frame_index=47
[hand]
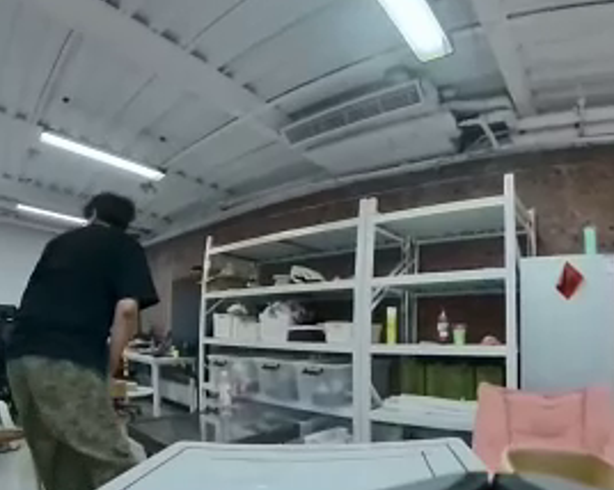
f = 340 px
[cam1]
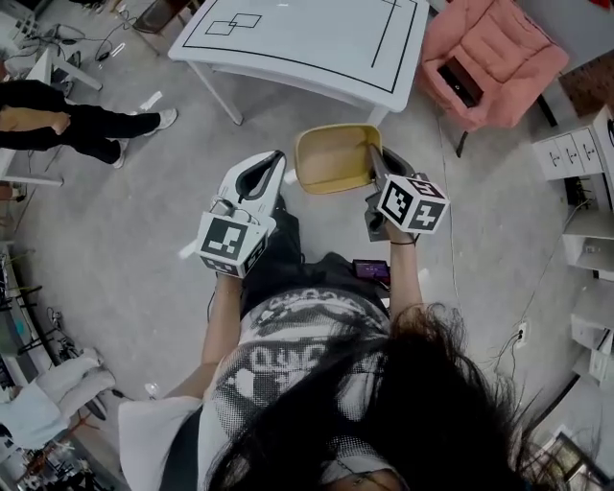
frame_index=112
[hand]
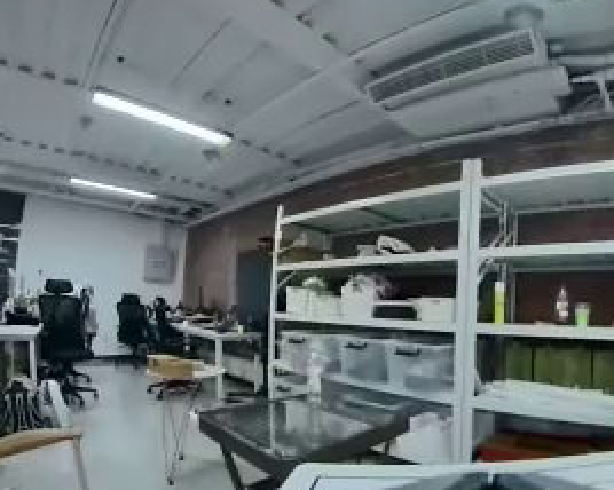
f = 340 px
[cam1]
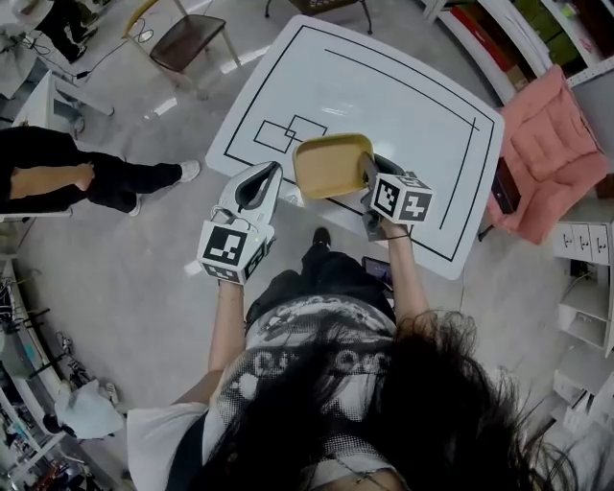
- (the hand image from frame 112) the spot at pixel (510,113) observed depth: 2.3 m.
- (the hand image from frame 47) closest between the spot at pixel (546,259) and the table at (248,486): The table at (248,486).
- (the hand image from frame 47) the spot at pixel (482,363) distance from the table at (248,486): 1.7 m.
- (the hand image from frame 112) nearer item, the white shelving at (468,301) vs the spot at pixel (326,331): The white shelving at (468,301).
